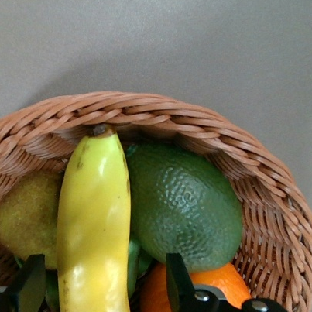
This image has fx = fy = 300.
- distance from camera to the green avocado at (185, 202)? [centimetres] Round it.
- 16cm
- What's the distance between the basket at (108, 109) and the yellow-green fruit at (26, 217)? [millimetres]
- 77mm
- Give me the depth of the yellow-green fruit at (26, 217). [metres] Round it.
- 0.16m
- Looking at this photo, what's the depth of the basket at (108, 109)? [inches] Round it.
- 6in
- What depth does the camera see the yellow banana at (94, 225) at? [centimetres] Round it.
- 13cm
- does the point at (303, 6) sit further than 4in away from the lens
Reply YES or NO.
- YES
